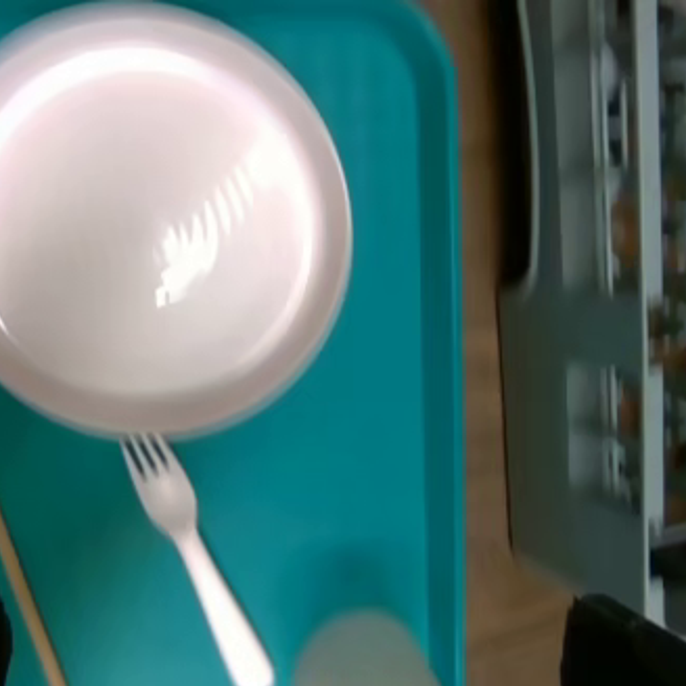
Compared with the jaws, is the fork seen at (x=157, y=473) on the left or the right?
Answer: left
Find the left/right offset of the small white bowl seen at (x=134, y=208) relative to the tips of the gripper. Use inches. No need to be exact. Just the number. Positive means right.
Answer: -3
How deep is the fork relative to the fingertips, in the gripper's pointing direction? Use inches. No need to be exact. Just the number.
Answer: 8
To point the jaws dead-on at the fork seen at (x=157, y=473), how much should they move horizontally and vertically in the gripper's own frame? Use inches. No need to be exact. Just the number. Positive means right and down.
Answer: (-3, 5)
